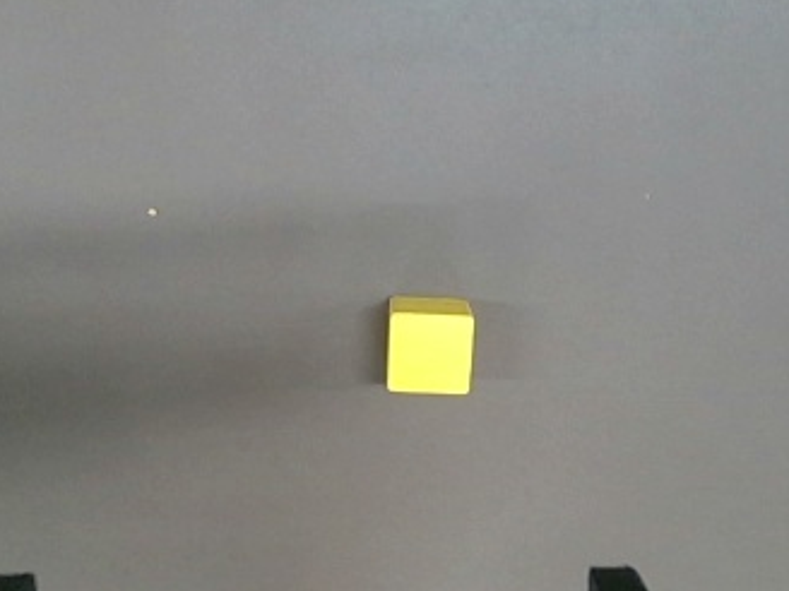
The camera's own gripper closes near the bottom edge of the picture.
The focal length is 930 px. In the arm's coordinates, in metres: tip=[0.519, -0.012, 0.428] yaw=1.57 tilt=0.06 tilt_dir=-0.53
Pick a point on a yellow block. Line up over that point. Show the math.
Yellow block: pixel (431, 349)
Where the gripper would land: (372, 231)
Error right in the image: about 0.035 m
Error up in the image: about -0.064 m
Image right, in the arm's axes = (cos(yaw), sin(yaw)) = (cos(1.57), sin(1.57)) = (0.001, 1.000)
Image up, in the arm's axes = (-sin(yaw), cos(yaw)) = (-1.000, 0.001)
Move = error right * image right + error up * image up = 0.035 * (0.001, 1.000) + (-0.064) * (-1.000, 0.001) = (0.064, 0.035) m
New position = tip + move = (0.519, -0.012) + (0.064, 0.035) = (0.583, 0.023) m
Length of the move = sqrt(0.064^2 + 0.035^2) = 0.073 m
Lined up before moving (within 0.02 m)? 0.073 >= 0.02, so no
